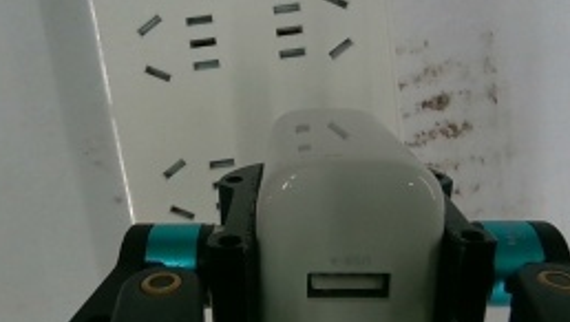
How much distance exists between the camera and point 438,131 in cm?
17.6

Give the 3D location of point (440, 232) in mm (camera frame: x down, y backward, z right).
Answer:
(12, -79, 26)

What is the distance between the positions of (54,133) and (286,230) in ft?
0.408

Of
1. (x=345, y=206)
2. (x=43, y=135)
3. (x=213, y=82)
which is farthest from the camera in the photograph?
(x=43, y=135)

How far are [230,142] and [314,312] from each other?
0.074m

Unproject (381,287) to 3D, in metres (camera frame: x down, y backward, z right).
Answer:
(0.021, -0.080, 0.016)

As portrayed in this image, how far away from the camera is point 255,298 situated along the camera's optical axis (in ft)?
0.266

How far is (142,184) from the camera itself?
0.144 metres

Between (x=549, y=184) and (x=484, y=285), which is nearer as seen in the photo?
(x=484, y=285)

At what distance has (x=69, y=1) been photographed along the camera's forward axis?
163 mm

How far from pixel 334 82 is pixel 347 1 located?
2.4 cm

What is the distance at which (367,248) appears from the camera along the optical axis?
0.078 meters

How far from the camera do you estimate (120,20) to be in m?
0.137

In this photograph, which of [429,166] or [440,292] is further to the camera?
[429,166]

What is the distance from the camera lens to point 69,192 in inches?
6.76

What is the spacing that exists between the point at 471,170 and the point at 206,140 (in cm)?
10.0

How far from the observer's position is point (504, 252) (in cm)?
8.2

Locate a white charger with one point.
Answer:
[347, 265]
